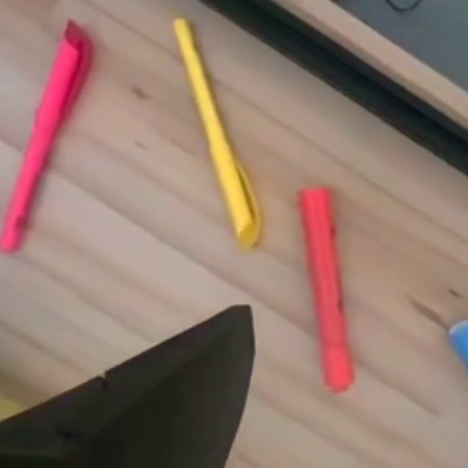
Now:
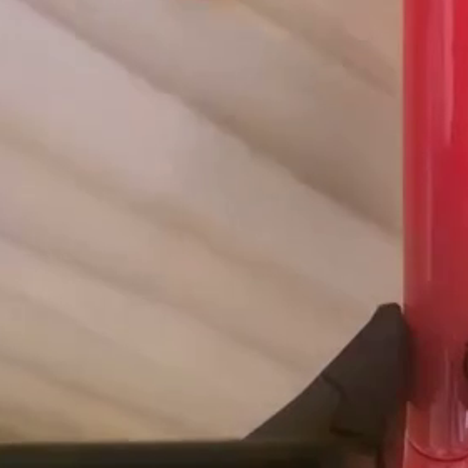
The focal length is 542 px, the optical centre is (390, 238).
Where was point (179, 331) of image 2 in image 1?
hidden
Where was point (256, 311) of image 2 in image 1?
[263, 379]
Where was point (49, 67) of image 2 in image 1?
[189, 277]
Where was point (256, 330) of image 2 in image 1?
[263, 388]
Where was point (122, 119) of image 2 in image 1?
[214, 296]
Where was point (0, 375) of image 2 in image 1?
hidden
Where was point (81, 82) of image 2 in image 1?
[200, 282]
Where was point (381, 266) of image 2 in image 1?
[319, 356]
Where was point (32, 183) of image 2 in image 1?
[174, 322]
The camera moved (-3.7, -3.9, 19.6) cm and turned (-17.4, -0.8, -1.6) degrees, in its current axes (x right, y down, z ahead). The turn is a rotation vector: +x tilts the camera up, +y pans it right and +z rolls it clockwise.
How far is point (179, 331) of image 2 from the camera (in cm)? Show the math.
Match in image 1: hidden, so can't triangulate
Depth ≈ 15.1 cm
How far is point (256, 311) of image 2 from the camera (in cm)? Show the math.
Match in image 1: (263, 379)
Lens distortion: small
Without the rotation = (263, 379) rotated by (17.4, 0.8, 1.6) degrees = (273, 208)
Shift in y = 208 - 311 = -103 px
Pixels from centre = 208 - 238 = -30 px
Depth = (focal length * move down - pixels from centre * move ahead) / shift = (542 * (-3.9) - (-30) * 19.6) / (-103) = (-2113.8 - (-588)) / (-103) = -1525.8 / (-103) = 14.8 cm
